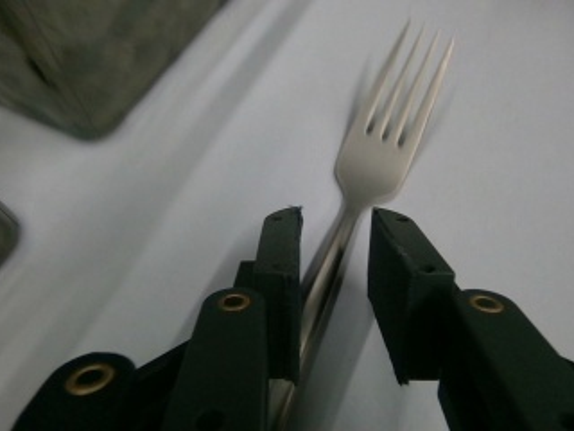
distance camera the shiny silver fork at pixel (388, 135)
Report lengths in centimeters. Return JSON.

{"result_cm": 13.9}

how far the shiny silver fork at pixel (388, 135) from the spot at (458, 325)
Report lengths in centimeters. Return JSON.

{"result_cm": 9.2}

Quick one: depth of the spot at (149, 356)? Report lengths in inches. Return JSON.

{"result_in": 3.9}

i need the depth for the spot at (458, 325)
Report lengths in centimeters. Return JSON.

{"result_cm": 6.1}

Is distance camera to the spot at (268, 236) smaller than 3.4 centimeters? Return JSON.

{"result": false}

